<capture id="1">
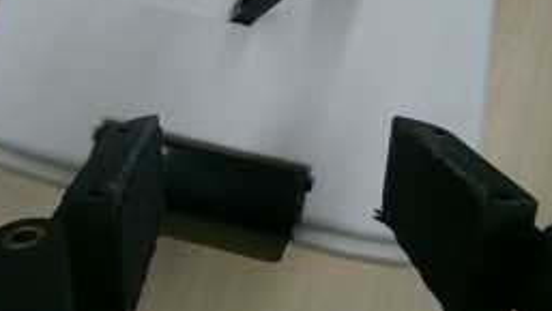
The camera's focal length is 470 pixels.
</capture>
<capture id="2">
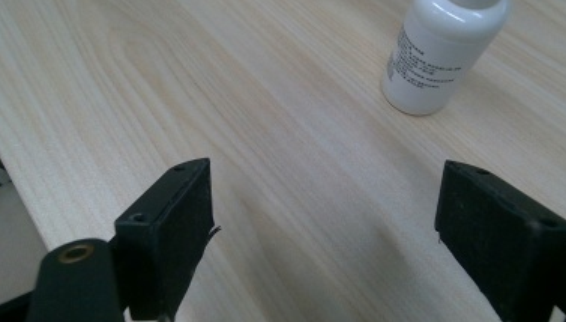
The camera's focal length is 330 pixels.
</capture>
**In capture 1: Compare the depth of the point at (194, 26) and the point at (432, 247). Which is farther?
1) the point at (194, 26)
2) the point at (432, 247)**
1

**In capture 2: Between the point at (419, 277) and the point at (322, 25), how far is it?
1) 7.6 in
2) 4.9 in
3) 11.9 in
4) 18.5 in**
2

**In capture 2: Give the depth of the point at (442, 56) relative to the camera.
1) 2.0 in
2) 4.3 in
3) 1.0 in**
2

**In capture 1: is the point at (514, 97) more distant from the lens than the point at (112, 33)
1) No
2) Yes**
2

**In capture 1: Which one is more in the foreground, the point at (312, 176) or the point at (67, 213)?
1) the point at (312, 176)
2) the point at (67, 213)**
2

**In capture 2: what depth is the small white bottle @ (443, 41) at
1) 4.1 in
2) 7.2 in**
1

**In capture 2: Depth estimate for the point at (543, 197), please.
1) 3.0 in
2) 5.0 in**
2

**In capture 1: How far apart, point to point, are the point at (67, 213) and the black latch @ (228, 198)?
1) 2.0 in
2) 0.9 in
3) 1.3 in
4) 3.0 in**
4

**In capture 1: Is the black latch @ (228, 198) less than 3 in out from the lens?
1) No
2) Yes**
1

